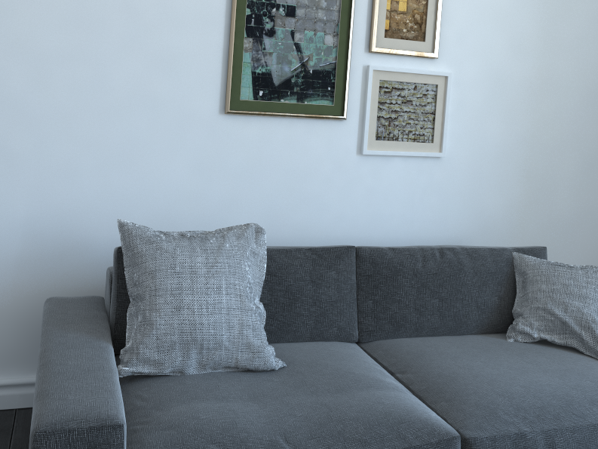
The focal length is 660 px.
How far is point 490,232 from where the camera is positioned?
3356 mm

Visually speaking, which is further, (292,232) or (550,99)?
(550,99)

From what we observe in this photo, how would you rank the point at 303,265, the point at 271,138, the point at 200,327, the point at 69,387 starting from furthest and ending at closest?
the point at 271,138
the point at 303,265
the point at 200,327
the point at 69,387

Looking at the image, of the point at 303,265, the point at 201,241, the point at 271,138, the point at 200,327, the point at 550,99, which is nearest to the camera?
the point at 200,327

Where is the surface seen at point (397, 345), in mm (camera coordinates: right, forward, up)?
(383, 2684, -461)

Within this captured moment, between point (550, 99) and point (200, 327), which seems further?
point (550, 99)

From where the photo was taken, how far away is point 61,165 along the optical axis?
2620mm

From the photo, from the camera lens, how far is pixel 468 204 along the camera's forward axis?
3.28m

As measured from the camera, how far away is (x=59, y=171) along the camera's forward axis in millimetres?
2621

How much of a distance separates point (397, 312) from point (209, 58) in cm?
129

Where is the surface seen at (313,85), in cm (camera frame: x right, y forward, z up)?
(6, 290, 61)

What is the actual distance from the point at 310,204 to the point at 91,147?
3.22ft

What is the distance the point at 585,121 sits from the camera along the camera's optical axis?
11.2 feet

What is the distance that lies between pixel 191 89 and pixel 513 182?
168cm

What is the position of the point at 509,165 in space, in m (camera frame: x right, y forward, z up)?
(1.05, 3.32, 0.29)

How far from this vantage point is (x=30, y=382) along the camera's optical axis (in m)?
2.73

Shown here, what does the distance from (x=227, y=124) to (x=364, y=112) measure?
0.64 metres

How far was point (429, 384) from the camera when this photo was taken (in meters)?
2.35

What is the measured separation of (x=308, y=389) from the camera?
221cm

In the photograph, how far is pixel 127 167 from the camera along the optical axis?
2.71 metres

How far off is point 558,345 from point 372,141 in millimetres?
1142

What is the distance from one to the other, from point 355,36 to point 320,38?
17 cm

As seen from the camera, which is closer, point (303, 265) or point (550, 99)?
point (303, 265)
